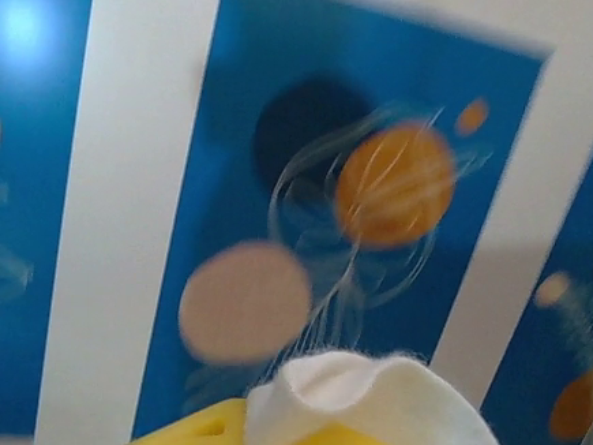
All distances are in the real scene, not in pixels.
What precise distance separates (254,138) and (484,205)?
1.092ft

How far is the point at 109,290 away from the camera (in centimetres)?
61.7

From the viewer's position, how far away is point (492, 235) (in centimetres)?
76.1

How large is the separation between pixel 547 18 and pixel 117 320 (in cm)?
63.0

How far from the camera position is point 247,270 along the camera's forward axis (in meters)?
0.664

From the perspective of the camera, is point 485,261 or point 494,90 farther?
point 485,261

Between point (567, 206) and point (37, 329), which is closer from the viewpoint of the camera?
point (37, 329)

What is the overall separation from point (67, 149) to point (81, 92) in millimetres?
62

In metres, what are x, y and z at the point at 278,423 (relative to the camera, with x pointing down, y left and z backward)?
(0.029, 0.003, -0.077)

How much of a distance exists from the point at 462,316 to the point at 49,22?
0.652m

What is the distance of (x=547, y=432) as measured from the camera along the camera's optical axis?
95.1 cm

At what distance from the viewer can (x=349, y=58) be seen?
0.608 m

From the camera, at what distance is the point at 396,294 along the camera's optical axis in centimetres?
74.7

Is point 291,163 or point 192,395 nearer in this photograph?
point 291,163

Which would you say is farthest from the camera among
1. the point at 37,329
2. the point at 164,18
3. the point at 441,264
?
the point at 441,264

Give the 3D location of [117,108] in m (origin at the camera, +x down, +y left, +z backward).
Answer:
(-0.120, 0.188, -0.549)

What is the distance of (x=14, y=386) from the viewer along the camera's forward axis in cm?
62.2

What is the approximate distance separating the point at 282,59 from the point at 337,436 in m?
0.550

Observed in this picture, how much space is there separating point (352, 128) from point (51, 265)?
0.382 metres

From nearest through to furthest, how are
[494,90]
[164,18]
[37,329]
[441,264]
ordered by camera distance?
[164,18] → [37,329] → [494,90] → [441,264]

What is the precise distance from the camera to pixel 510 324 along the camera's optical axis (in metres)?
0.831

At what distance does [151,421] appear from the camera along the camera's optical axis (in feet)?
2.299

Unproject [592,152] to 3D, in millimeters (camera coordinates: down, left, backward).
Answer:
(-95, -398, -762)
